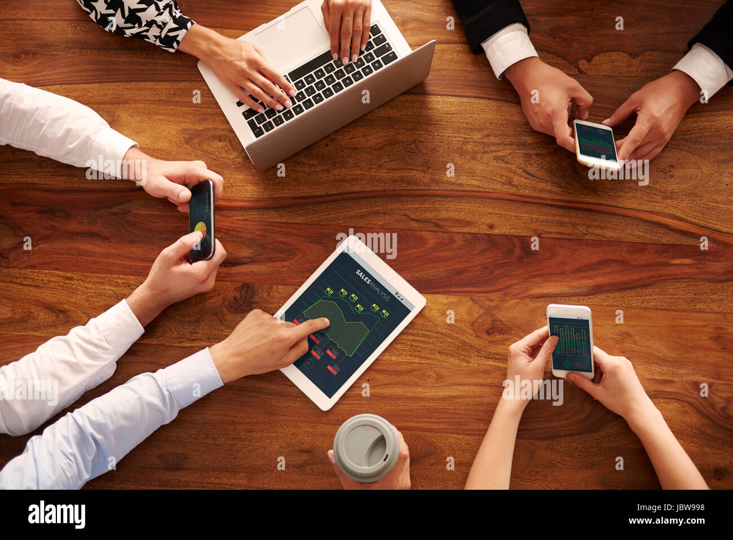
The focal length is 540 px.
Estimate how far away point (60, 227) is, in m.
0.91
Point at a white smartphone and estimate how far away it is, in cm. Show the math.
Pixel: (572, 339)
Edge pixels: (566, 305), (577, 373)
Size in the image = √((577 - 566)² + (373 - 305)²) = 69 px
Physical size ≈ 10.6 cm
Distance from the camera = focal length · physical size / size in the image = 540 · 10.6 / 69 = 83.0 cm
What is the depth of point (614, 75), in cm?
94.7
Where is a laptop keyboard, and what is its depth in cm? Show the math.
Pixel: (320, 83)
Edge pixels: (247, 124), (389, 43)
Size in the image = √((389 - 247)² + (124 - 43)²) = 163 px
Physical size ≈ 26.8 cm
Distance from the camera = focal length · physical size / size in the image = 540 · 26.8 / 163 = 88.8 cm
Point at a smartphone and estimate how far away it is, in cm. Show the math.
Pixel: (202, 219)
Edge pixels: (202, 182), (202, 259)
Size in the image = 259 - 182 = 77 px
Physical size ≈ 12.4 cm
Distance from the camera = focal length · physical size / size in the image = 540 · 12.4 / 77 = 87.0 cm
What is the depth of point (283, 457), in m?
0.84
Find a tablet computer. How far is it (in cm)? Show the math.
Pixel: (349, 317)
Edge pixels: (310, 398), (378, 257)
Size in the image = √((378 - 310)² + (398 - 257)²) = 157 px
Physical size ≈ 25.4 cm
Distance from the camera = focal length · physical size / size in the image = 540 · 25.4 / 157 = 87.4 cm
